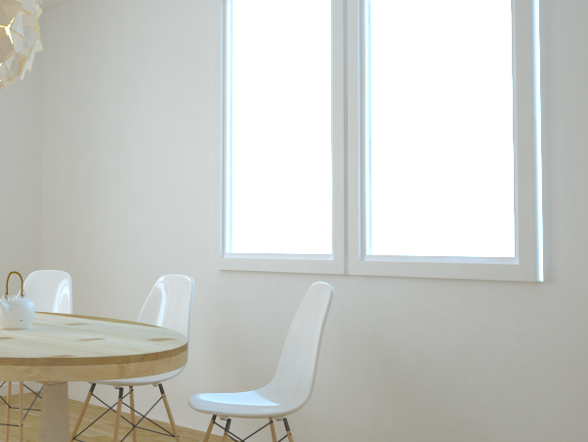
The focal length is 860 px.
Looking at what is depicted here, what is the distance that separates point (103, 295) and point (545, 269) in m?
3.02

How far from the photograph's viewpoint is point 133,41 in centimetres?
533

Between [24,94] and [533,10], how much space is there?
12.4 feet

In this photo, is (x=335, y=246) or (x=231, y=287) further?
(x=231, y=287)

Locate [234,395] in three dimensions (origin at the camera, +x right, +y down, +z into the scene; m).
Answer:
(-0.23, 0.66, 3.30)

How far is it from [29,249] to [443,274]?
11.0 ft

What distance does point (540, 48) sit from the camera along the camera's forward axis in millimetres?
3478

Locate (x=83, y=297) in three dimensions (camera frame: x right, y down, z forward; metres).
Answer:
(-1.39, 0.51, 5.65)

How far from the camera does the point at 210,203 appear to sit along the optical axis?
4.80 meters

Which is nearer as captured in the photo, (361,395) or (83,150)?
(361,395)

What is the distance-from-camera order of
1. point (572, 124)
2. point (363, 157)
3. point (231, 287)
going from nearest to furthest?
point (572, 124) → point (363, 157) → point (231, 287)

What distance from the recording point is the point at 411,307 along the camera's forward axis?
3.88 metres

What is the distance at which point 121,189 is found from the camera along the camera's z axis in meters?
5.38

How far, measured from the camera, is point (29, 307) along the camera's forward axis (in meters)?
3.13

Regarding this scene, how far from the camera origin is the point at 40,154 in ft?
19.8

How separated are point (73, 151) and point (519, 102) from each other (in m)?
3.30

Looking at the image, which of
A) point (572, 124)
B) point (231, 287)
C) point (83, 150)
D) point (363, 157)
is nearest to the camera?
point (572, 124)

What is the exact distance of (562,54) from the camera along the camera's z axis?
3.42 m

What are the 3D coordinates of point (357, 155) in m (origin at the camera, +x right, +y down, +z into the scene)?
(0.29, -0.30, 4.04)

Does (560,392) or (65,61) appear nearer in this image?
(560,392)

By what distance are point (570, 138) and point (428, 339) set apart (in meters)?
1.05

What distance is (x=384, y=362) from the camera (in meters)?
3.98

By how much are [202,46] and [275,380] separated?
2.26 m
